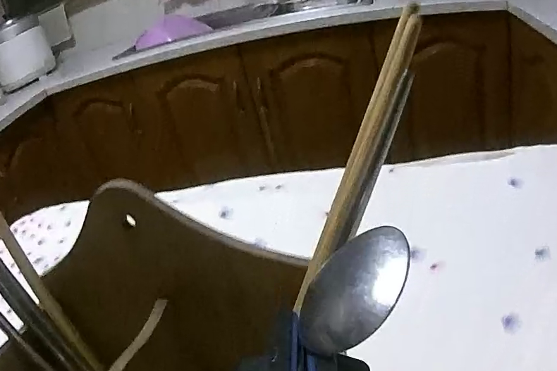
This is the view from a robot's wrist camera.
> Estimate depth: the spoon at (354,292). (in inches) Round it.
4 in
